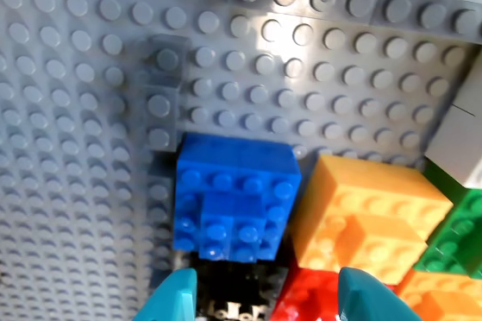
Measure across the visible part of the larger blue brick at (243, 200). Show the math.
Physical size ≈ 3.0 cm
Opposite edges: (176, 193), (291, 206)
Size in pixels = sqrt((291 - 176)^2 + (206 - 193)^2) = 116 px
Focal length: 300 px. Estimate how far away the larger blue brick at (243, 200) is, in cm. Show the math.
Depth = focal length * physical size / size in pixels = 300 * 3.0 / 116 = 7.8 cm
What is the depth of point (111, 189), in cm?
10.2
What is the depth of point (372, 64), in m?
0.077
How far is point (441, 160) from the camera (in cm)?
8.2
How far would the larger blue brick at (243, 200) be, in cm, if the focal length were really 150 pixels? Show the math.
Depth = focal length * physical size / size in pixels = 150 * 3.0 / 116 = 3.9 cm
